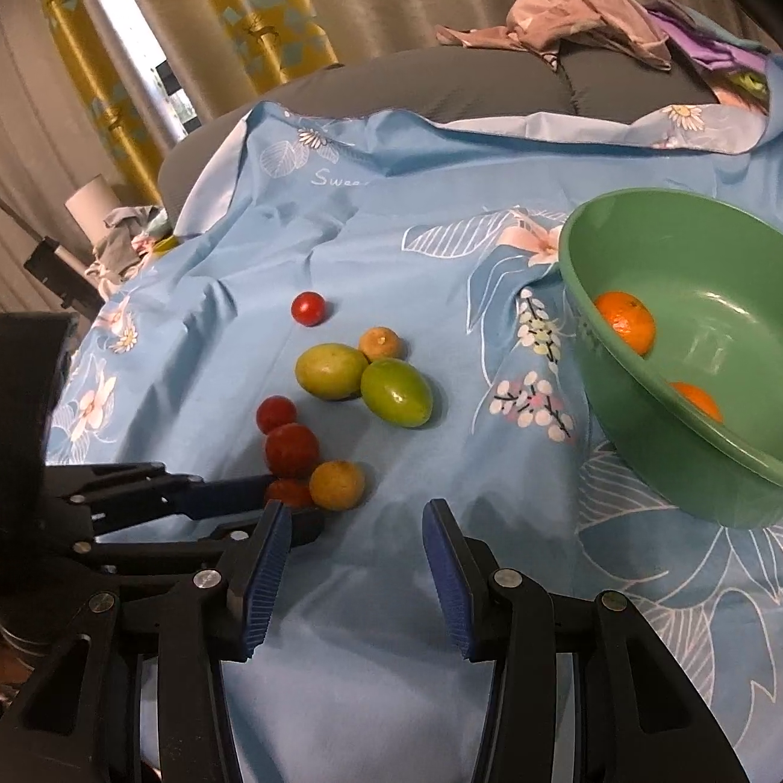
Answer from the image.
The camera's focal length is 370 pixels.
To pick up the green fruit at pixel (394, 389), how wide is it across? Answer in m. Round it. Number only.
0.04

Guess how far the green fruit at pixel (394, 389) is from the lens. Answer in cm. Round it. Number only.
18

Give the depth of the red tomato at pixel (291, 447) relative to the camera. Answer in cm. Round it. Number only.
19

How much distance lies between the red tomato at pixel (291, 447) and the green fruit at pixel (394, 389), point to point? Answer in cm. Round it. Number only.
6

